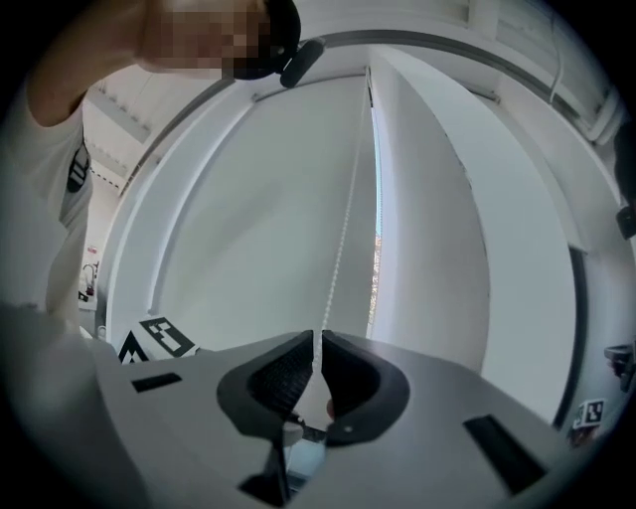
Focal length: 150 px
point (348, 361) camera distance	0.07 metres
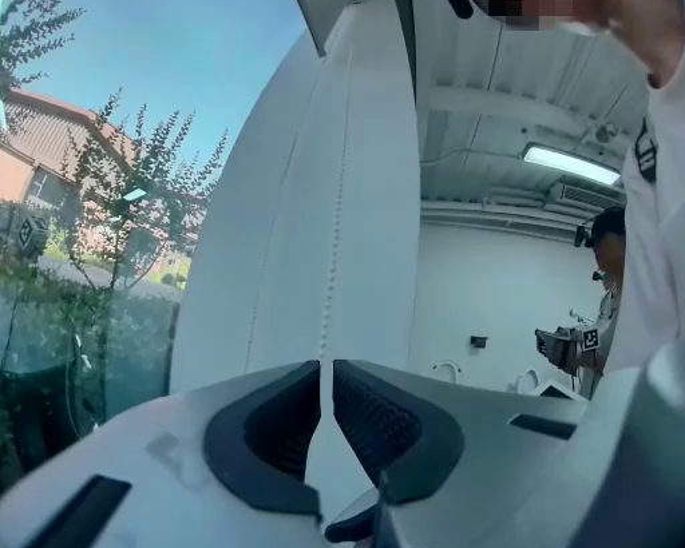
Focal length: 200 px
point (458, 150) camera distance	1.78 metres
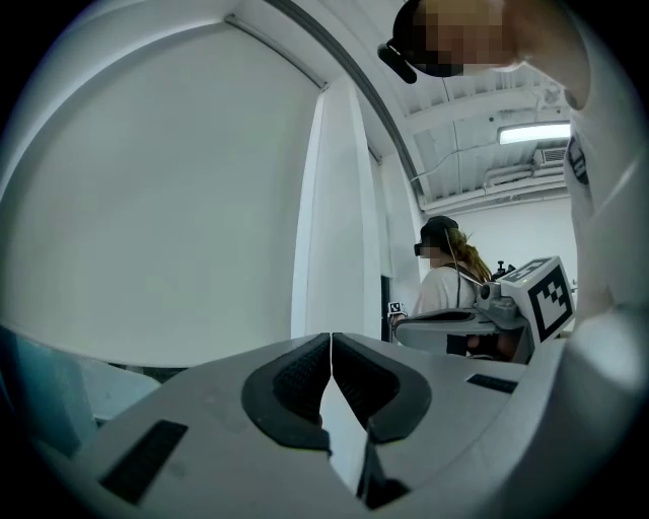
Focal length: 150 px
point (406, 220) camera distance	1.03 metres
